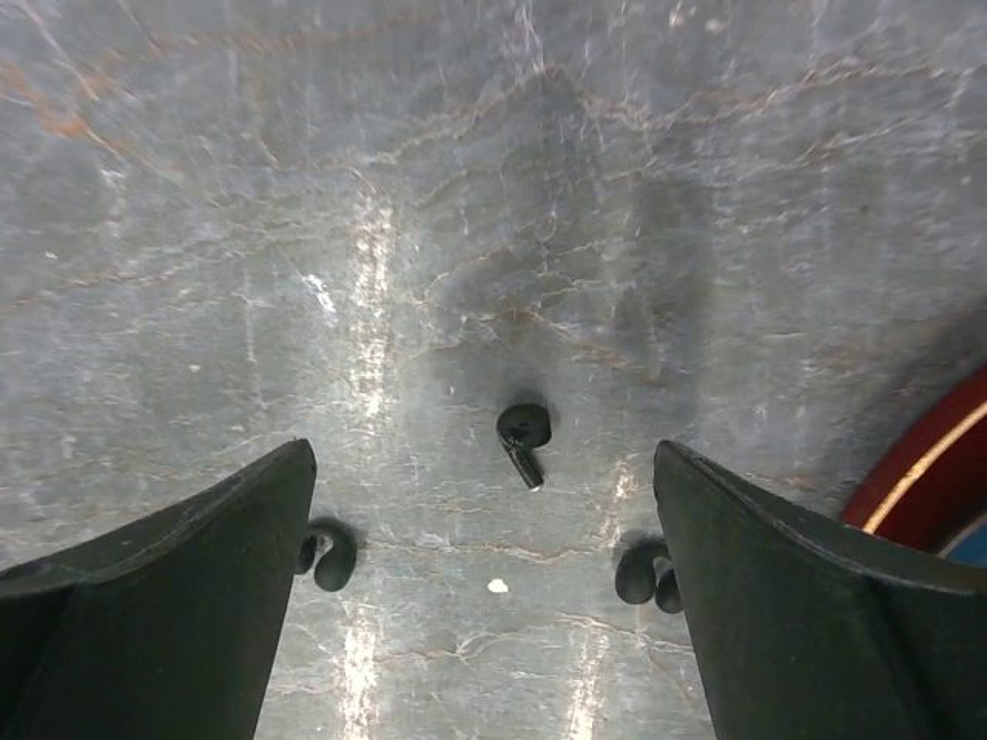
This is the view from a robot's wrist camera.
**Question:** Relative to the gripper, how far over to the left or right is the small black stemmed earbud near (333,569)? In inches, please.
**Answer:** left: 2.2 inches

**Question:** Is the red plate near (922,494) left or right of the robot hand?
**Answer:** right

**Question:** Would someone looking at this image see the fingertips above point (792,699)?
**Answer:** yes

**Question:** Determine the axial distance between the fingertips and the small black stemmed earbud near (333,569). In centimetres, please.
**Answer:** 0.6 centimetres

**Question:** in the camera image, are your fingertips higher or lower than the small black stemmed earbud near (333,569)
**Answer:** higher

